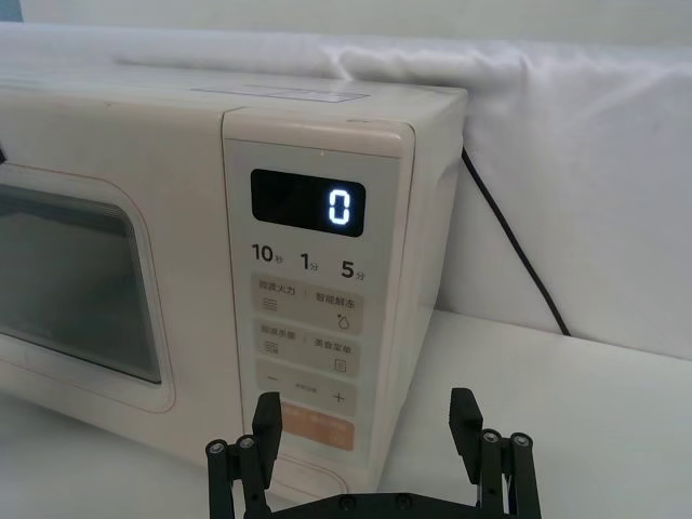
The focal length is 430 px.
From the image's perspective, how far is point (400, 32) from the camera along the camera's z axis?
520 mm

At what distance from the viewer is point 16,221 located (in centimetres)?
26.3

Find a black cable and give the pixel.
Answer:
[521,253]

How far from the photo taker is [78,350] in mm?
300

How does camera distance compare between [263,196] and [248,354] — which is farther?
[248,354]

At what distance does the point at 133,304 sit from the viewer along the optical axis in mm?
258

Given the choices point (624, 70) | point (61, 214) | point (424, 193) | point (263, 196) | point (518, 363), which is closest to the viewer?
point (263, 196)

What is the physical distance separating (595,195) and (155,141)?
39.5cm

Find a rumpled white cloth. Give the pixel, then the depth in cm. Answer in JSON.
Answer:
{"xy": [562, 142], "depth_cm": 40.2}

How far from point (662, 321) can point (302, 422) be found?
0.411m

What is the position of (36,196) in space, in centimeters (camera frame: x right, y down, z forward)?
(-18.1, -4.1, 24.4)

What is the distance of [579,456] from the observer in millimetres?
338

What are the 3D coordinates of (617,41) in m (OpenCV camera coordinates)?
(0.289, -0.242, 0.453)

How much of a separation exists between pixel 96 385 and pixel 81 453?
61 mm

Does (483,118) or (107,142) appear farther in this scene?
(483,118)

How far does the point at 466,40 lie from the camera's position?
1.328 feet

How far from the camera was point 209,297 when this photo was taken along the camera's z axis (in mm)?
227

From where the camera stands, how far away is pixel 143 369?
28.2 cm

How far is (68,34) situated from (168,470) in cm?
54.2
